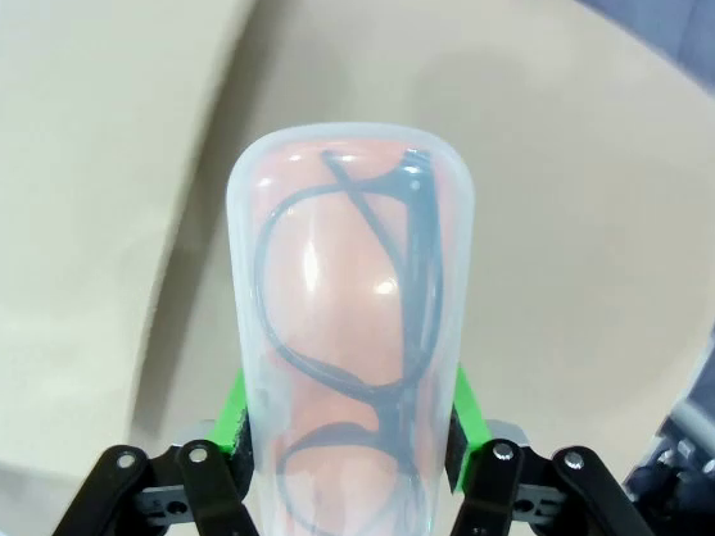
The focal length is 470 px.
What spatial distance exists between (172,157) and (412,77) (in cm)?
13.0

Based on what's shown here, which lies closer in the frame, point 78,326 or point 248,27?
point 78,326

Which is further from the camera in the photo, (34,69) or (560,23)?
(560,23)

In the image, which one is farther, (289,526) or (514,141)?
(514,141)

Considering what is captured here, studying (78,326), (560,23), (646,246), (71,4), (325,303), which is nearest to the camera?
(325,303)

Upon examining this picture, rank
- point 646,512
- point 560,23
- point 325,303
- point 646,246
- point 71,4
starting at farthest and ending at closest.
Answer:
point 646,512 → point 646,246 → point 560,23 → point 71,4 → point 325,303

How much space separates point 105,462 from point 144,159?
14.4 centimetres

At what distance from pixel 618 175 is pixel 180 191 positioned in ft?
0.798

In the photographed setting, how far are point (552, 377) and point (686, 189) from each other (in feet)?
0.504

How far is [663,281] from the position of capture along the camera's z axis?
26.0cm

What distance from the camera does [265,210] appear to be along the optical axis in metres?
0.106

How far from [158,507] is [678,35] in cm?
158.2

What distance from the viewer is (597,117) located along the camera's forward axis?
9.35 inches

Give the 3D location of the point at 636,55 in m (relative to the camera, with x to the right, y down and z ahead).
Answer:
(0.171, -0.132, 0.229)

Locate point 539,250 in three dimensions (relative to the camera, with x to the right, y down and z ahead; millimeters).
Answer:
(105, -10, 255)

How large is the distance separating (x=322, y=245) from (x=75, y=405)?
0.662 ft

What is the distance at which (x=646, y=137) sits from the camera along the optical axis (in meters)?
0.240

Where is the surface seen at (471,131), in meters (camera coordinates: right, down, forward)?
(0.062, -0.074, 0.240)

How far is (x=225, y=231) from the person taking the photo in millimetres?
252

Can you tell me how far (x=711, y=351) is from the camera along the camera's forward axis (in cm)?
121.6

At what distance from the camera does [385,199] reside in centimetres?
10.4

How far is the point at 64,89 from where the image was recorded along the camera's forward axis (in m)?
0.165

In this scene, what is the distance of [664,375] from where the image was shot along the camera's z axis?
274 mm
